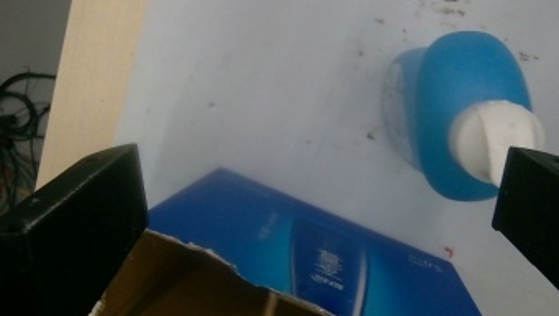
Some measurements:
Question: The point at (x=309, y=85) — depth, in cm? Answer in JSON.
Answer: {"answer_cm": 33.0}

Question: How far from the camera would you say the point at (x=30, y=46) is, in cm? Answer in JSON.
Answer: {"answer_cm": 104.9}

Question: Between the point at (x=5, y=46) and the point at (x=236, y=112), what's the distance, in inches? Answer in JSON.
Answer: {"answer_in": 43.3}

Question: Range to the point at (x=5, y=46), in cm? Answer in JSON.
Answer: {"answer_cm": 106.1}

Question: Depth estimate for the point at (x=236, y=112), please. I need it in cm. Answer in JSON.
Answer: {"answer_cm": 34.6}

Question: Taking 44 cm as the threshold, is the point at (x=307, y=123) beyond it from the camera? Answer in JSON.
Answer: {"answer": false}

